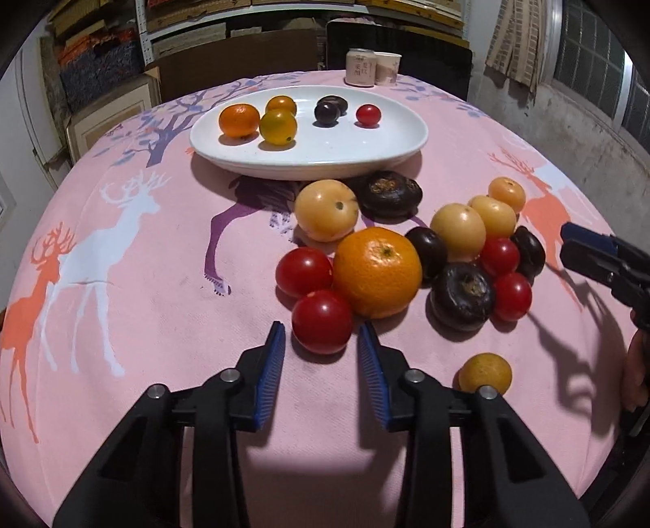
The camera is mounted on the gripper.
**Can you see whether pixel (477, 278) or pixel (376, 341) is farther from the camera?
a: pixel (376, 341) b: pixel (477, 278)**
b

**Which of pixel (267, 59) and pixel (133, 266) is at the greater distance from the camera?
a: pixel (133, 266) b: pixel (267, 59)**
b

**Please tell me the depth of pixel (470, 98) as seen from the camera.
a: 1.235 m b: 0.741 m**
a

**Give me the depth of pixel (250, 217).
a: 0.084 m b: 0.179 m c: 0.039 m**
b

**Say whether pixel (315, 159) is located less than 0.5 m from the camera that shot this.
a: No b: Yes**
b

